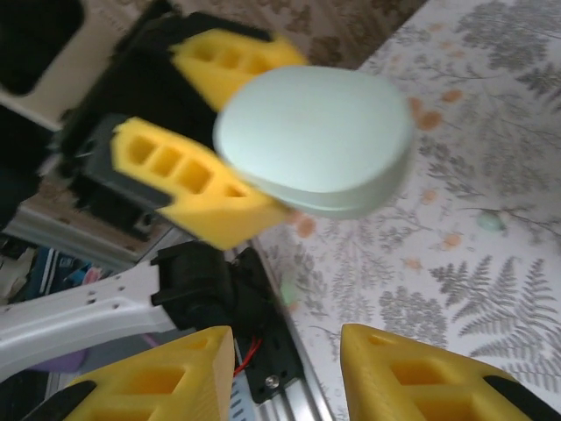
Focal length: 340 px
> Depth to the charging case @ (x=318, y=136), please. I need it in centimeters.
In camera coordinates, the charging case @ (x=318, y=136) has a depth of 9.0 cm.
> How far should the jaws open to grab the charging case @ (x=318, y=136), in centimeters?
The real width of the charging case @ (x=318, y=136) is roughly 4.1 cm.
